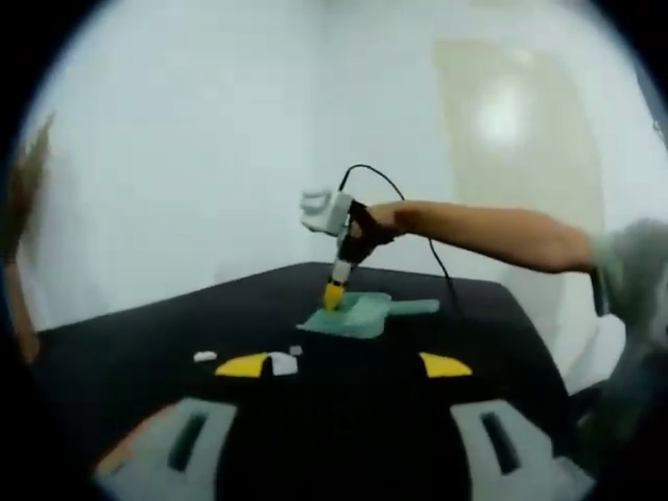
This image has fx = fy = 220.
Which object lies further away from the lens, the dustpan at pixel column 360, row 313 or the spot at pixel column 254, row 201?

spot at pixel column 254, row 201

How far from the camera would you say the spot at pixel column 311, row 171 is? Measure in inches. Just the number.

31.4

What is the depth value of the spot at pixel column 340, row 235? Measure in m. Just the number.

0.296

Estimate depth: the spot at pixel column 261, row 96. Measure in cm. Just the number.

52.5

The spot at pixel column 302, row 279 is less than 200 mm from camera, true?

no

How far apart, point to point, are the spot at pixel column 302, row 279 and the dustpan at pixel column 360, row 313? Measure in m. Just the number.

0.289

